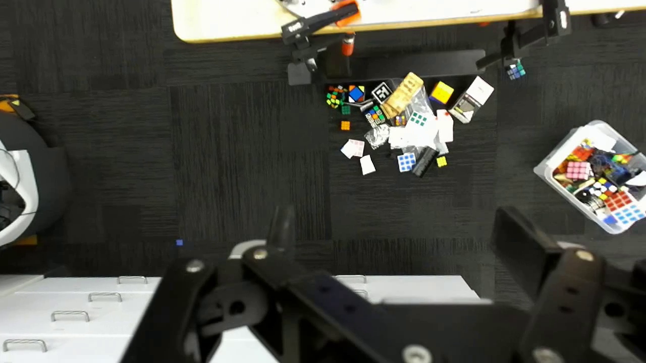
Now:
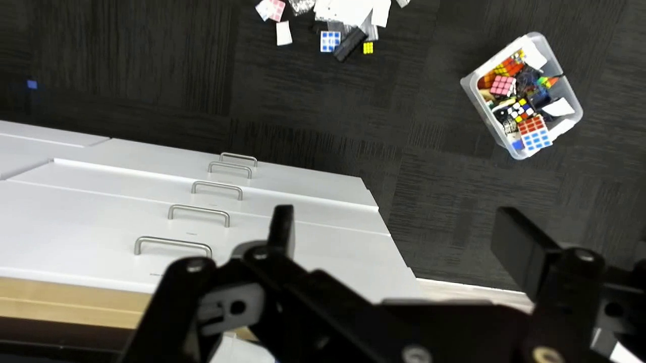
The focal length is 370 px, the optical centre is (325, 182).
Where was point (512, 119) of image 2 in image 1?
[597, 197]
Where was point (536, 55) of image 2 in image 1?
[603, 138]
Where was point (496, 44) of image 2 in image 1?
[559, 132]
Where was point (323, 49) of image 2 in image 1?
[402, 170]
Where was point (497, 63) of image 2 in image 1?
[568, 154]
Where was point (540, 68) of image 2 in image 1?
[611, 149]
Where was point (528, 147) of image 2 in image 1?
[621, 221]
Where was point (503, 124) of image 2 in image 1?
[589, 203]
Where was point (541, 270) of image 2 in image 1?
on the gripper
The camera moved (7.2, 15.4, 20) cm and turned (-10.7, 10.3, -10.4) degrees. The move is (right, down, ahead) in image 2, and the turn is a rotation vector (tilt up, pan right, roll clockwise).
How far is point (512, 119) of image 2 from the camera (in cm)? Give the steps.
Match in image 1: (597, 197)
Lens distortion: small
With the camera's turn undone = (597, 197) rotated by (10.7, -10.3, 10.4) degrees = (505, 168)
Parallax in y = 168 - 119 = 49 px
Pixels from centre = 168 - 182 = -14 px
Depth = (focal length · move down - pixels from centre · move ahead) / parallax = (370 · 15.4 - (-14) · 20) / 49 = (5698 - (-280)) / 49 = 5978 / 49 = 122.0 cm
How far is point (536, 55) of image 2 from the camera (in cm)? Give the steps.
Match in image 1: (603, 138)
Lens distortion: small
With the camera's turn undone = (603, 138) rotated by (10.7, -10.3, 10.4) degrees = (525, 117)
Parallax in y = 117 - 55 = 62 px
Pixels from centre = 117 - 182 = -65 px
Depth = (focal length · move down - pixels from centre · move ahead) / parallax = (370 · 15.4 - (-65) · 20) / 62 = (5698 - (-1300)) / 62 = 6998 / 62 = 112.9 cm
